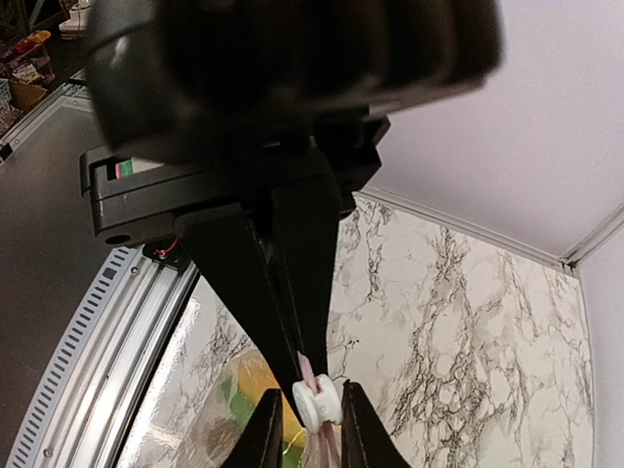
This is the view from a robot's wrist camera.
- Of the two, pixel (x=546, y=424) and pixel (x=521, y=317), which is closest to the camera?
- pixel (x=546, y=424)
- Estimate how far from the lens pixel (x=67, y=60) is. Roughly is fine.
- approximately 209 cm
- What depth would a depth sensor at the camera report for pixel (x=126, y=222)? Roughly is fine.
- approximately 8 cm
